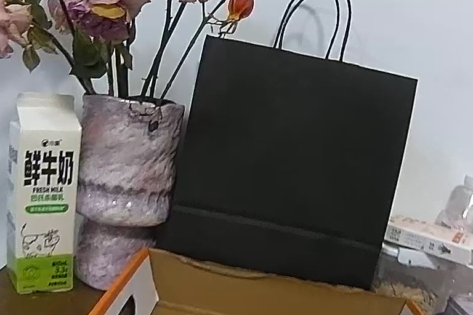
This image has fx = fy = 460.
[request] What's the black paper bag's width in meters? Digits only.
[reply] 0.249
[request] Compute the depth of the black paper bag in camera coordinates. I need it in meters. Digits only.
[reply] 0.508
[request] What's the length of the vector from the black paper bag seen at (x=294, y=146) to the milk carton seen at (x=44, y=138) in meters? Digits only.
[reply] 0.278
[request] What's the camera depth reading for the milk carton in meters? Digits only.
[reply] 0.477
